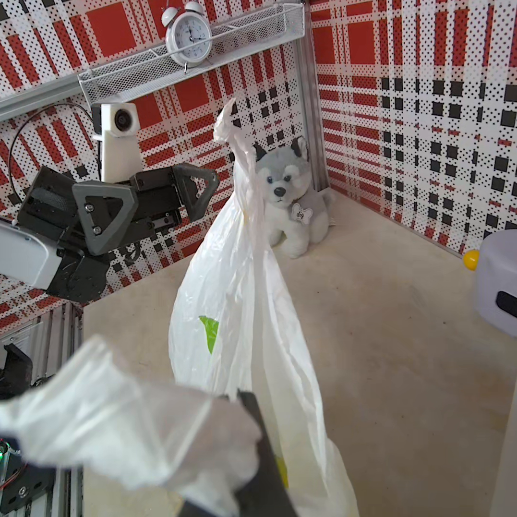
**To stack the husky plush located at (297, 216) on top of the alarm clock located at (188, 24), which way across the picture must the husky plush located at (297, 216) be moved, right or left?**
left

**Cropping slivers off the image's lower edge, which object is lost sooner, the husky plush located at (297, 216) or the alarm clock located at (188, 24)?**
the husky plush

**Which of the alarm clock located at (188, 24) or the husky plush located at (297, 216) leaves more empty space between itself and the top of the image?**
the husky plush

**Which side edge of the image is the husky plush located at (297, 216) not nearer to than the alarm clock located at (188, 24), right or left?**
left

